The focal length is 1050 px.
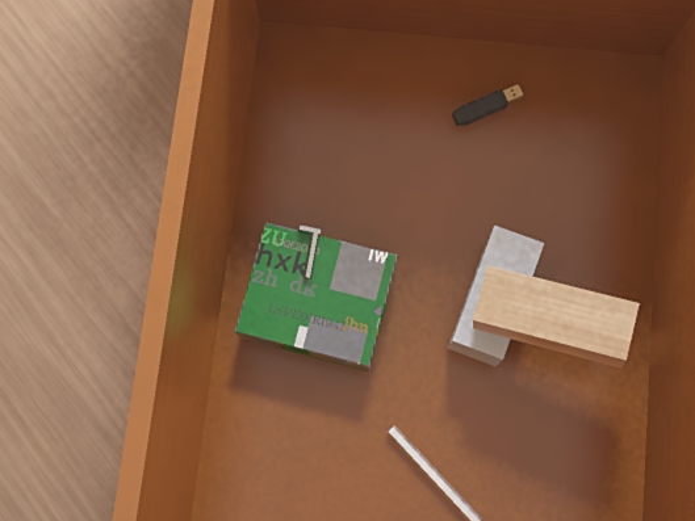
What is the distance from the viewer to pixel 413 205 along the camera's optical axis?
702mm

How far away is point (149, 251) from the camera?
0.702 metres

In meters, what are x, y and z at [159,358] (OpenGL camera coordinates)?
(-0.092, -0.049, -0.516)

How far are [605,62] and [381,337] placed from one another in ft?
0.798

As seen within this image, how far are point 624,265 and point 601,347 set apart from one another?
10.1cm

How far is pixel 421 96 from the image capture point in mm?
718

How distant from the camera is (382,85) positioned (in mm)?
720

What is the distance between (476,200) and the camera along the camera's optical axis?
70.3 centimetres

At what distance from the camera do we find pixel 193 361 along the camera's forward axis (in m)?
0.612

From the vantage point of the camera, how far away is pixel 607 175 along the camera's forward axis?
0.705 meters

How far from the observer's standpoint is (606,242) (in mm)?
695

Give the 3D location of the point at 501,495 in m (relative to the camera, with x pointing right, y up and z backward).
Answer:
(0.095, -0.146, -0.663)

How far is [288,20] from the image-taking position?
0.726 meters

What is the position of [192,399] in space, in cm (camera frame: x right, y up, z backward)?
(-9.2, -8.2, -62.1)
